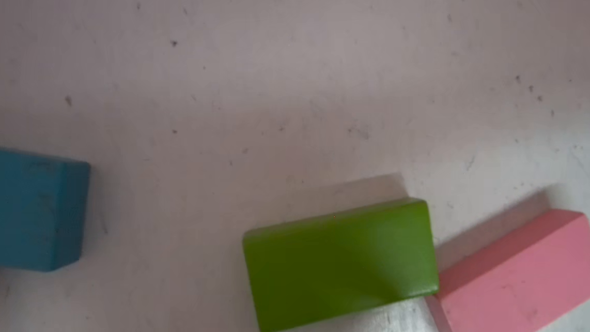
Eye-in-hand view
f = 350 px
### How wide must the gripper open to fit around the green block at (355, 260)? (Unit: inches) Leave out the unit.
1.2

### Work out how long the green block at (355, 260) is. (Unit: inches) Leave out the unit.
2.3

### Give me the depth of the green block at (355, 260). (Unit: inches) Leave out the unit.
4.2

